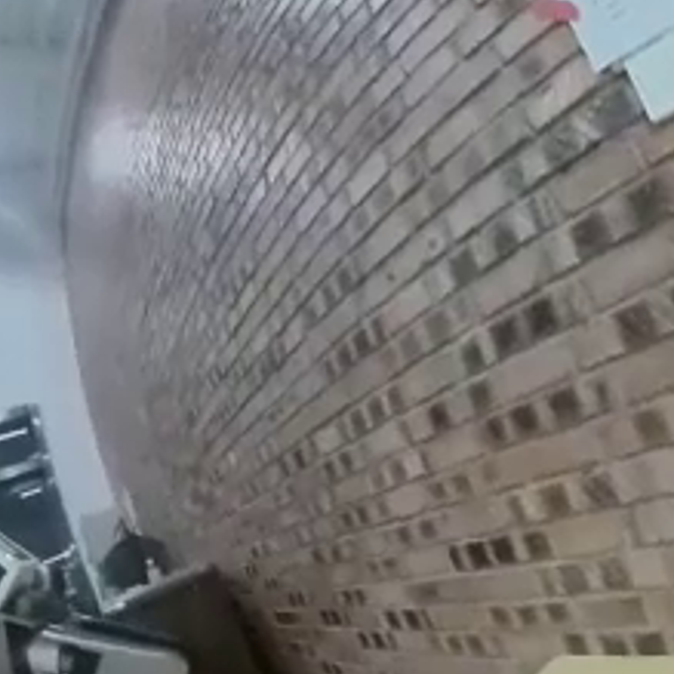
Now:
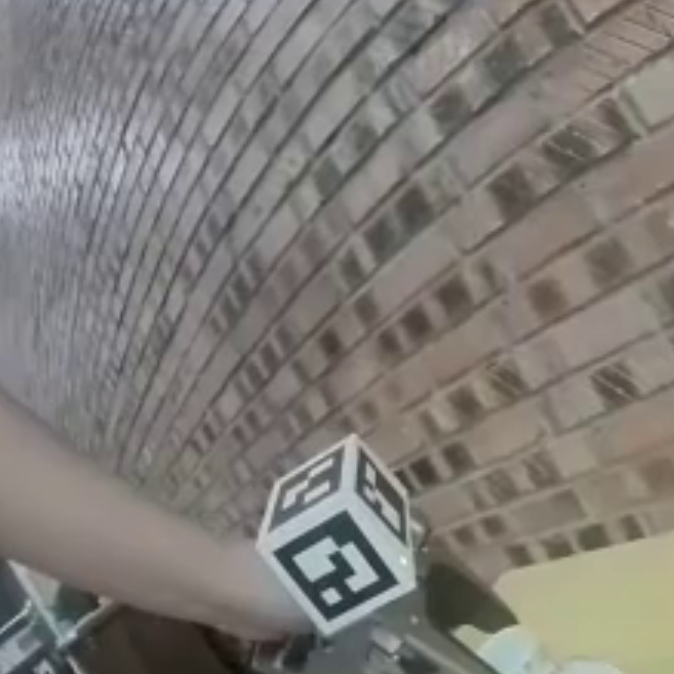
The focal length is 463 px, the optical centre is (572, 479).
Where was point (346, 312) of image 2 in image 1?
[459, 392]
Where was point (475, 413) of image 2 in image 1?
[562, 511]
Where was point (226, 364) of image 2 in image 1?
[332, 404]
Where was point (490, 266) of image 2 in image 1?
[604, 385]
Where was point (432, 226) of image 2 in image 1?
[556, 337]
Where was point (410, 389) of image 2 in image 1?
[506, 475]
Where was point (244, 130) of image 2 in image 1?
[389, 199]
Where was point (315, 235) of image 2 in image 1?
[443, 316]
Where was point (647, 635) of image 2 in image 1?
out of view
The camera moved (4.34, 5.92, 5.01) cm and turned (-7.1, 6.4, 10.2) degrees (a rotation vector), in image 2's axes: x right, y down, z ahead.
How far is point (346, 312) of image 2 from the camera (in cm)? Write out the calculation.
Same point in image 1: (459, 392)
Lens distortion: too large to triangulate
Depth by eye ≈ 60.0 cm
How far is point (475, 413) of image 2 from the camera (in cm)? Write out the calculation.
Same point in image 1: (562, 511)
Lens distortion: small
Corrected for the turn = (562, 511) rotated by (7.1, -6.4, -10.2) degrees = (511, 460)
Disparity in y = 460 - 413 = 47 px
Pixels from centre = 460 - 479 = -19 px
Depth = (focal length * move down - pixels from centre * move ahead) / disparity = (463 * 5.92 - (-19) * 5.01) / 47 = (2740.96 - (-95.19)) / 47 = 2836.15 / 47 = 60.3 cm
